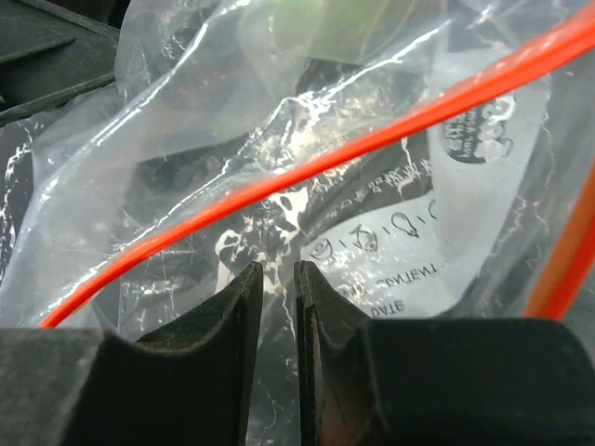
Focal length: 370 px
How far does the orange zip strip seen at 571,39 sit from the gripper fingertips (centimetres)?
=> Estimated at 14.5 cm.
